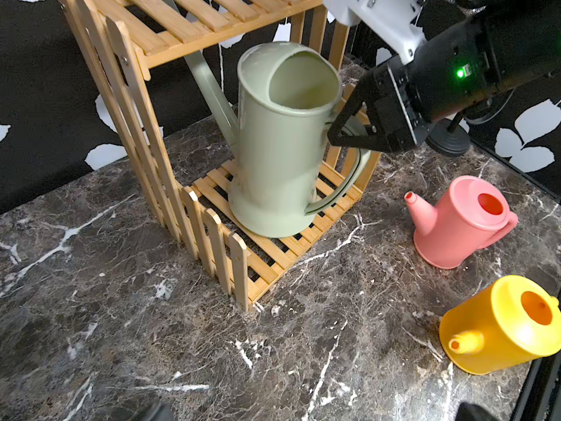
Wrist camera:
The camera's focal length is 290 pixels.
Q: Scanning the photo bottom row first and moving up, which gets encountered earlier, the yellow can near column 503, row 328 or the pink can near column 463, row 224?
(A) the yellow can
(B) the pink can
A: (A) the yellow can
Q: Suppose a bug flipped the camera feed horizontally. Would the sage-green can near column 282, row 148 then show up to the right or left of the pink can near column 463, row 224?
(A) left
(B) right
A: (B) right
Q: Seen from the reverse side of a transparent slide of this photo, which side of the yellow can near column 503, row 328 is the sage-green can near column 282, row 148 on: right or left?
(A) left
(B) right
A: (B) right
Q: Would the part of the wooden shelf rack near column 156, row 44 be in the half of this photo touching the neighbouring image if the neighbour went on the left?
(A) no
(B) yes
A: (B) yes
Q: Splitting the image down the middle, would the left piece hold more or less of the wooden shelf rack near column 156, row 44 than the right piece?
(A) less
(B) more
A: (B) more
